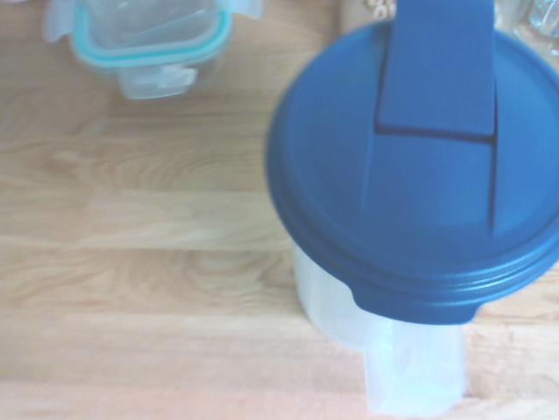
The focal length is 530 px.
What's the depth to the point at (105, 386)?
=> 38.3 cm
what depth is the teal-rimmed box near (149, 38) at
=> 42.9 cm
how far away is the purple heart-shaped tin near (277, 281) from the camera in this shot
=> There isn't a purple heart-shaped tin in this view.
